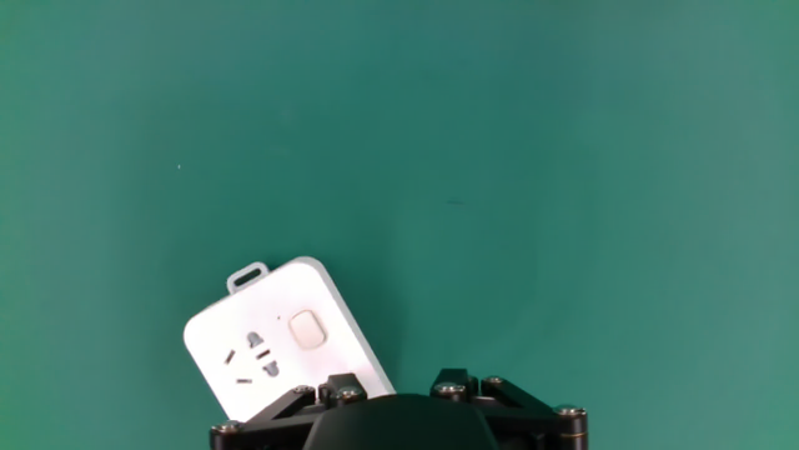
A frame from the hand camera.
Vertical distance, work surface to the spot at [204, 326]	2.8 cm
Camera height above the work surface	30.0 cm
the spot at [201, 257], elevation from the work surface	0.0 cm
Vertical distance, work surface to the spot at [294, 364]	2.7 cm
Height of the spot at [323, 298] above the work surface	2.7 cm
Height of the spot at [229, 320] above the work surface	2.8 cm
